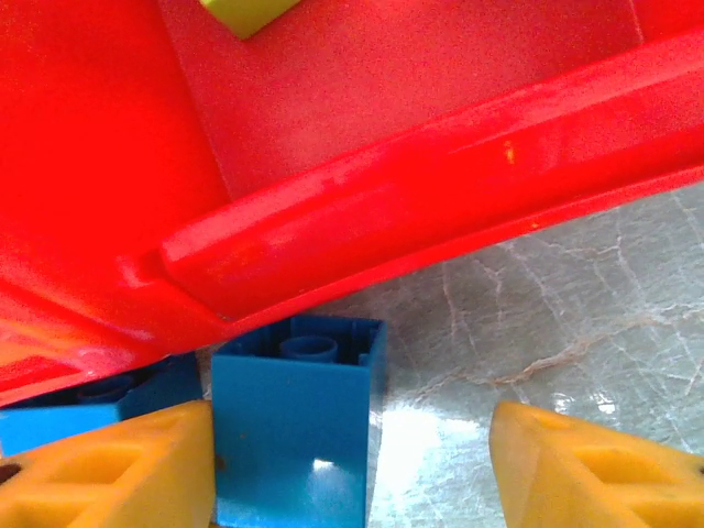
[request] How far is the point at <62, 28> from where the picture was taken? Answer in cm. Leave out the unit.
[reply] 6.9
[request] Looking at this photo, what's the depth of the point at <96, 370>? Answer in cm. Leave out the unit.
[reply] 8.3
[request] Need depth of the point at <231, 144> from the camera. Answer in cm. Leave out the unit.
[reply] 10.4
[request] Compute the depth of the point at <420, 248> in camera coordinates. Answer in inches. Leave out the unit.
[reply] 2.7
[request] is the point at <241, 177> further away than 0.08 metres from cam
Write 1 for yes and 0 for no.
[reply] 1
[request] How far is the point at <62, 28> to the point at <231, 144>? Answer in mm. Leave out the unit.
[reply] 40
